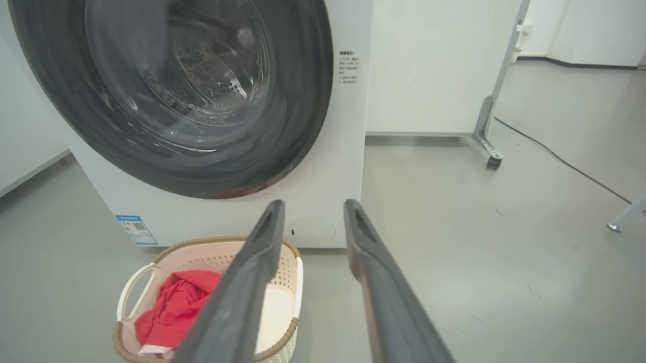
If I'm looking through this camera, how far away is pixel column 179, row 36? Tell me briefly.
That's 15.8 in.
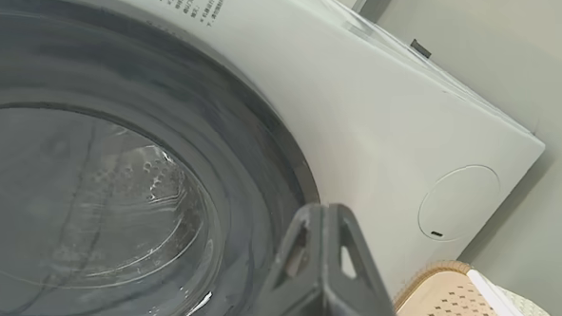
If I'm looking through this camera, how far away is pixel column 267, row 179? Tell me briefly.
That's 18.0 in.
